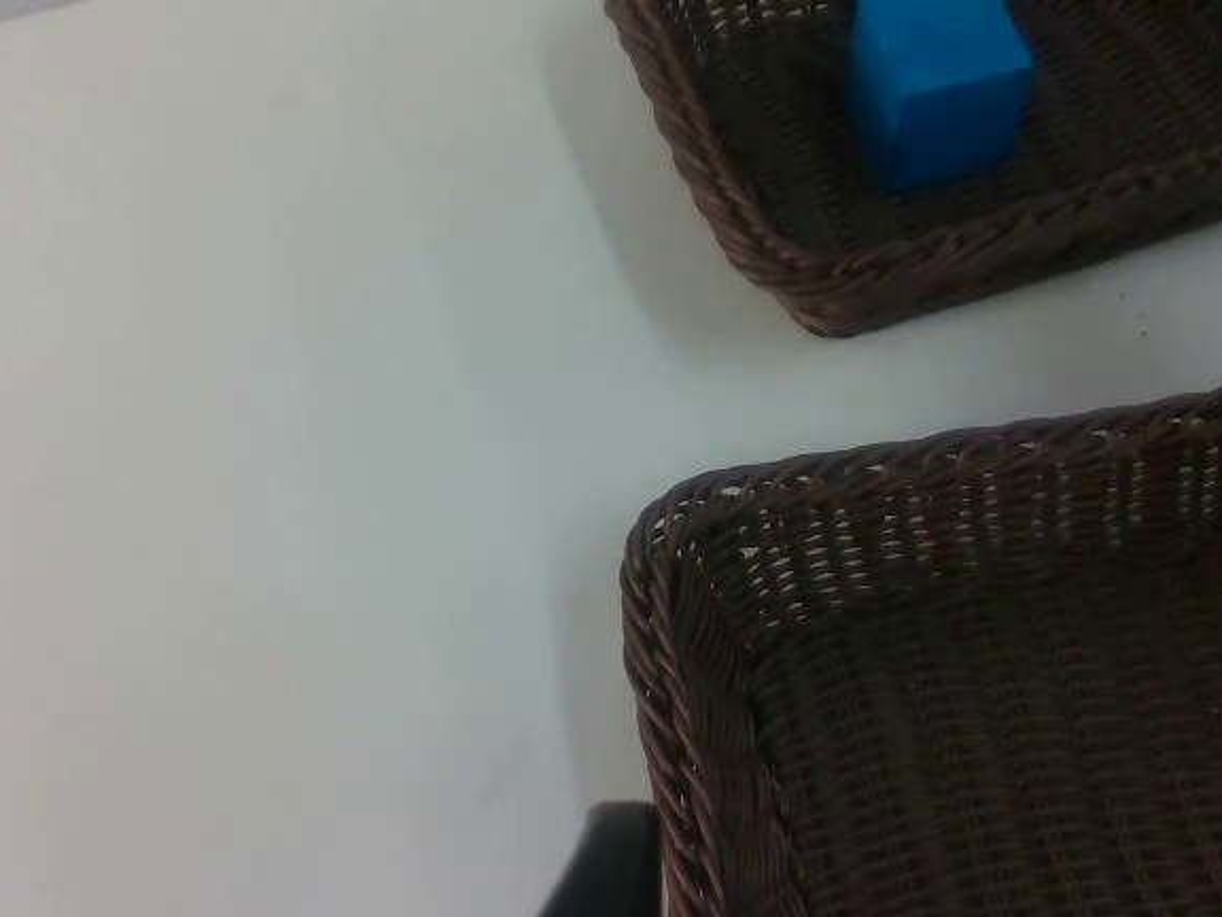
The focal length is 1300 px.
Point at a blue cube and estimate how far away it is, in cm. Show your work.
Position in the image: (940, 75)
Edge pixels: (849, 96), (1027, 96)
Apparent span = 1027 - 849 = 178 px
Real span ≈ 6.6 cm
Distance from the camera = focal length * real span / apparent span = 1300 * 6.6 / 178 = 48.2 cm
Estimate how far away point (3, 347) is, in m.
0.499
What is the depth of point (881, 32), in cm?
46.4
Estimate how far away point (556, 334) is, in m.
0.495
